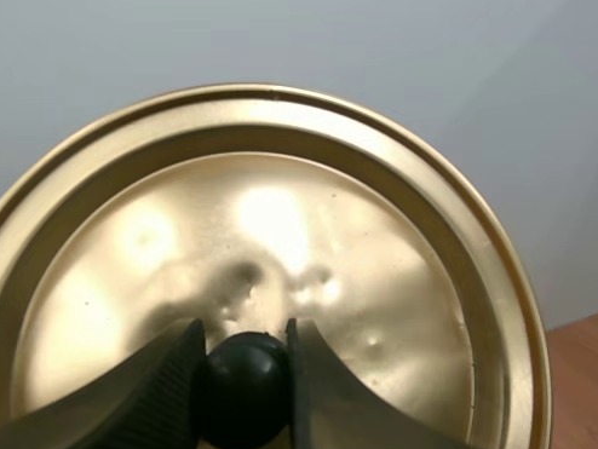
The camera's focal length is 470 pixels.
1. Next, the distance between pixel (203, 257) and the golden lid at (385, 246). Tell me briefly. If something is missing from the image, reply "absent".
5.8 cm
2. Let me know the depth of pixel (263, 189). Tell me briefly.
Around 15.5 cm.
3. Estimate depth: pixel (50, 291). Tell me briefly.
It's 14.6 cm away.
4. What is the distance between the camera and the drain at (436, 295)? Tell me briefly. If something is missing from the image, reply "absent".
absent
